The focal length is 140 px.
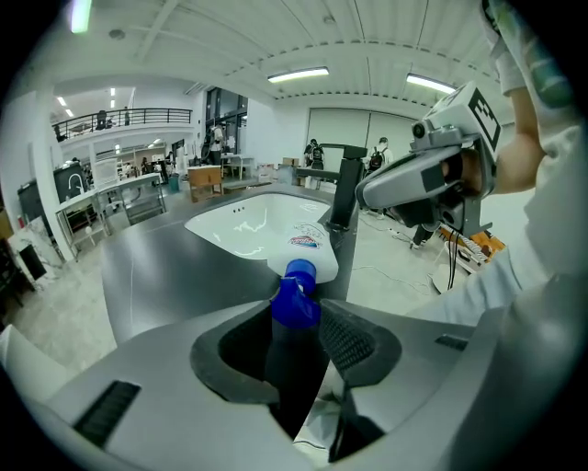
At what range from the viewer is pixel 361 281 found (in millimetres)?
1247

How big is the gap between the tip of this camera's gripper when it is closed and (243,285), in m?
0.08

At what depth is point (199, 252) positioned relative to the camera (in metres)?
0.20

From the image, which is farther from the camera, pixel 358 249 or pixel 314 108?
pixel 314 108

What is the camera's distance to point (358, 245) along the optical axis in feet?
6.00

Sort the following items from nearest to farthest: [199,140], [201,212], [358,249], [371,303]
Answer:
[201,212]
[371,303]
[358,249]
[199,140]

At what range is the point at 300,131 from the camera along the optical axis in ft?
12.12

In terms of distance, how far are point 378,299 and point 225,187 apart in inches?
151.07

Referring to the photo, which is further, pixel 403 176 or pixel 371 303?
pixel 371 303

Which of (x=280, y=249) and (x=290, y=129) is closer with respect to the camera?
(x=280, y=249)

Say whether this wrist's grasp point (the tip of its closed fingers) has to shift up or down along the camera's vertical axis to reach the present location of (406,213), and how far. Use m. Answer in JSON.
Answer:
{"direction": "up", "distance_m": 0.075}

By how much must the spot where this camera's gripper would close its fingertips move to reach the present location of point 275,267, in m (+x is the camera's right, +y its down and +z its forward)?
(-0.026, -0.022, 0.020)

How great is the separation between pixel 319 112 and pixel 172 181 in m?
4.34

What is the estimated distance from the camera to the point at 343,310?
74mm

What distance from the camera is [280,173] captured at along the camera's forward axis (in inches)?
157.99

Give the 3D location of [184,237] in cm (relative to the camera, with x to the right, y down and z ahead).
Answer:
(-21.7, 0.7, 23.2)

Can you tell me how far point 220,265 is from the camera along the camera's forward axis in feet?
0.59

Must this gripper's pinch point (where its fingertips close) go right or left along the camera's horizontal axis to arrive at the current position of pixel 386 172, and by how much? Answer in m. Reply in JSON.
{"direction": "right", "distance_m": 0.083}

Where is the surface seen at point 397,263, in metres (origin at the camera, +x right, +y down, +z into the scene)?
(1.322, 0.378, 1.527)

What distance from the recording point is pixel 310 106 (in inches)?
128.90

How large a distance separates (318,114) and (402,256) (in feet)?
14.28

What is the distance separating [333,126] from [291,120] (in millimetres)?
1308

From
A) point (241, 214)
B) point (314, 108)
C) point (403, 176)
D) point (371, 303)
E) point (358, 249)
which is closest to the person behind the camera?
point (403, 176)

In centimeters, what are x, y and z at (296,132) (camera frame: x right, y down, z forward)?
(6.1, -317.8, 375.1)

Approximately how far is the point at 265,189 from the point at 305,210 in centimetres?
24.7

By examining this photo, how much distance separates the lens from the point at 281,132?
3.90 m

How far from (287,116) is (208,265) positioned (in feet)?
16.79
